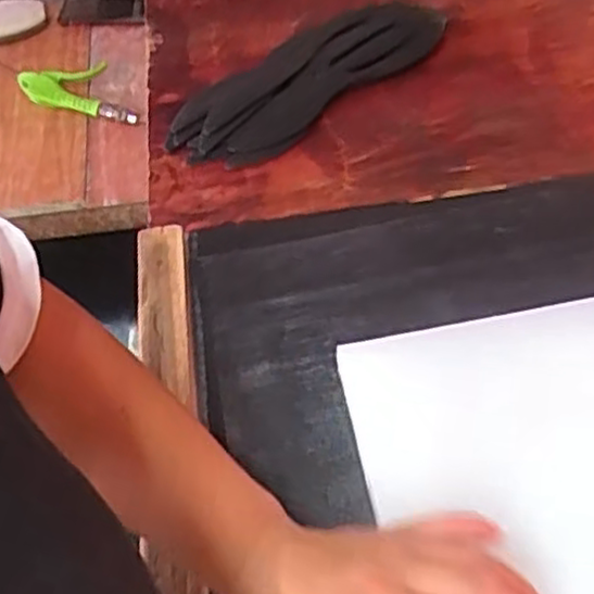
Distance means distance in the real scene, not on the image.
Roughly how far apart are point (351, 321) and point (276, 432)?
9.2cm

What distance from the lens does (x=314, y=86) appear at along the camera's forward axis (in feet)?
2.252

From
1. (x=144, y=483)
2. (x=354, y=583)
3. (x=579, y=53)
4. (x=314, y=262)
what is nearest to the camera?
(x=354, y=583)

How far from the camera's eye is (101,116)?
1.053m

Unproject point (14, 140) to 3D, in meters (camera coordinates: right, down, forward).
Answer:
(-0.372, -0.207, 1.049)

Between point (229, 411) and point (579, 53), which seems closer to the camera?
point (229, 411)

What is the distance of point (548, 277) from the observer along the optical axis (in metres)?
0.529

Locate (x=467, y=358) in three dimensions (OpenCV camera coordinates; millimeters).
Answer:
(107, 39, 499)

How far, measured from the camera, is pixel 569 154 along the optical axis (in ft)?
2.049

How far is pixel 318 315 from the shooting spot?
0.545 m

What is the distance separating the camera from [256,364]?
53.0cm

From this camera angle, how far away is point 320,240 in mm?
597

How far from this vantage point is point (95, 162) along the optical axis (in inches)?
40.52

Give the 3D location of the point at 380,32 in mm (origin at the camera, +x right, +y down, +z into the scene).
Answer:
(78, -247, 732)

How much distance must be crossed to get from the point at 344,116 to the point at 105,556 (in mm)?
473

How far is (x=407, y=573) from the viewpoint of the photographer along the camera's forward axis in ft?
1.148

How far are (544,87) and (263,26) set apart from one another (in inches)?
10.57

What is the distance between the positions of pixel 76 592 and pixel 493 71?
590mm

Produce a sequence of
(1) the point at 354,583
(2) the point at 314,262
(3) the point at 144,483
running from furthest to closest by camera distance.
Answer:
1. (2) the point at 314,262
2. (3) the point at 144,483
3. (1) the point at 354,583

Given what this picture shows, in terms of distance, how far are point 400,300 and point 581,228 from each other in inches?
5.54

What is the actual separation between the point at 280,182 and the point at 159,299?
154 mm

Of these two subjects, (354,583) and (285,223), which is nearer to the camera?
(354,583)

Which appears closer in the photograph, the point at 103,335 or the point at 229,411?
the point at 103,335
